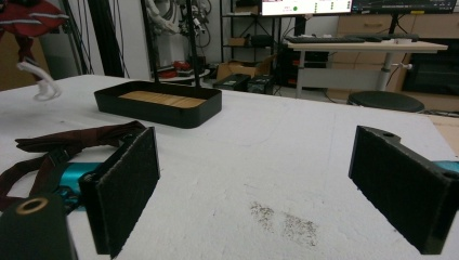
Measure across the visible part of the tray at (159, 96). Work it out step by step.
Real size ≈ 19.9 cm
Edges: (95, 95), (218, 111)
Size in pixels = √((218 - 95)² + (111 - 95)²) = 124 px
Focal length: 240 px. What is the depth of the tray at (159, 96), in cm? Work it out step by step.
Distance = focal length × real size / size in pixels = 240 × 19.9 / 124 = 38.5 cm
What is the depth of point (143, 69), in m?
2.25
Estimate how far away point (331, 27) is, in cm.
262.2
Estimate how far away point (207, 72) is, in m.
3.19
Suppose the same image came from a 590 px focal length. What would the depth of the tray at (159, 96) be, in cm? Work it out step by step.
Distance = focal length × real size / size in pixels = 590 × 19.9 / 124 = 94.7 cm
